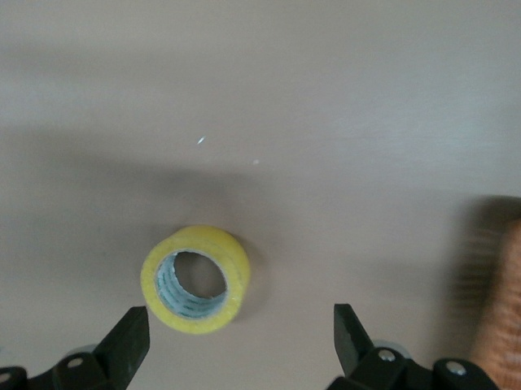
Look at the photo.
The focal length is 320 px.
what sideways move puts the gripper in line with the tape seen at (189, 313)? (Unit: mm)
63 millimetres to the left
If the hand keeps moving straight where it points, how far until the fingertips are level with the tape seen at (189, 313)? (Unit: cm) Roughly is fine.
15 centimetres
